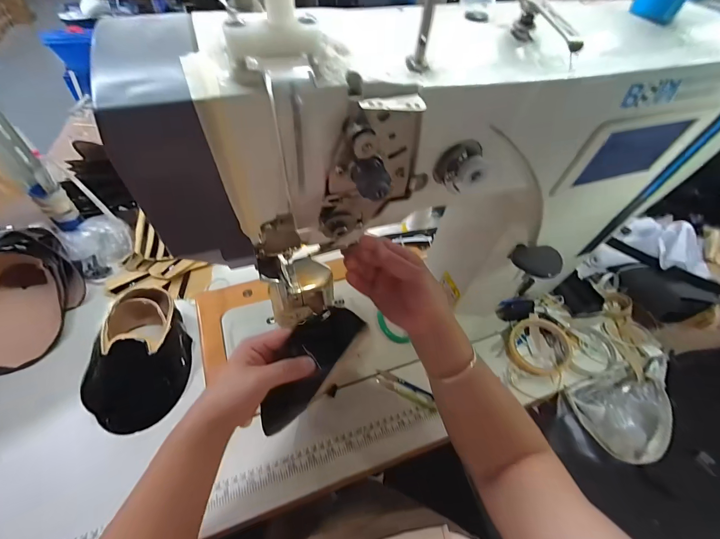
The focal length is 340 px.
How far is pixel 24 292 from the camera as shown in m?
0.568

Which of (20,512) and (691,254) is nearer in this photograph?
(20,512)

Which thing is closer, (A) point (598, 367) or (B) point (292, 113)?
(B) point (292, 113)

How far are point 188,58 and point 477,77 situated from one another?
17.3 centimetres

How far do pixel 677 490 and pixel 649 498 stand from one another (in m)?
0.085

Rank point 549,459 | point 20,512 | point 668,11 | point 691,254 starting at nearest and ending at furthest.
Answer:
1. point 668,11
2. point 549,459
3. point 20,512
4. point 691,254

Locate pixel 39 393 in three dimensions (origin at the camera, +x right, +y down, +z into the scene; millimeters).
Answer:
(-470, 182, 493)

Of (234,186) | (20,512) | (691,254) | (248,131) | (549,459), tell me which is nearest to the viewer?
(248,131)

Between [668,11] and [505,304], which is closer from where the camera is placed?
[668,11]

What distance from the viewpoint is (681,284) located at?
544mm

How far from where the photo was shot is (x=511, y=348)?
534mm

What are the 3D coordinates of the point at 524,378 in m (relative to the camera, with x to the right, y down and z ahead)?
(0.249, 0.166, 0.510)

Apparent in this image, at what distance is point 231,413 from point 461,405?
0.237 metres

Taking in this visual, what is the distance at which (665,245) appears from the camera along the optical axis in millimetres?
566

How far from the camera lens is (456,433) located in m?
0.376

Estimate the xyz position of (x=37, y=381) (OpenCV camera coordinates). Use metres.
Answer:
(-0.473, 0.164, 0.493)

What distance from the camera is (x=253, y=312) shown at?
0.553 m

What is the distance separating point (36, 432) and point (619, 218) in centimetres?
86.3

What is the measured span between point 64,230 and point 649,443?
3.284 ft

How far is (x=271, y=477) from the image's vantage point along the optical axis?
41.4cm

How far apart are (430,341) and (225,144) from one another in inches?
11.04

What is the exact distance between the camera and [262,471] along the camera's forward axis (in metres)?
0.417

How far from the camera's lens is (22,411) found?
0.472m
